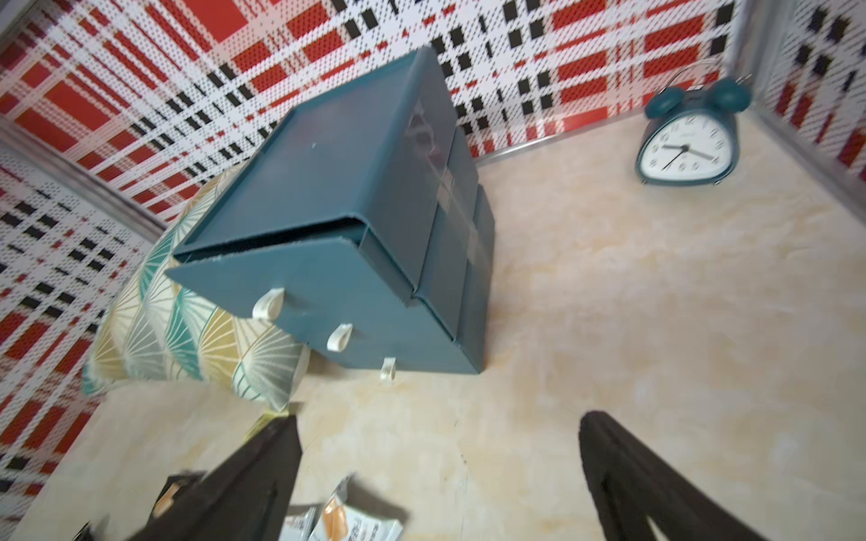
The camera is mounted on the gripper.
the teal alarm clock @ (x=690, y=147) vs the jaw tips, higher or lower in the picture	higher
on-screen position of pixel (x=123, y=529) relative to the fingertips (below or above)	below
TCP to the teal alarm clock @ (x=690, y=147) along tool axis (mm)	275
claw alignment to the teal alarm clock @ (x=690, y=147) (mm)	right by 264 / up by 50
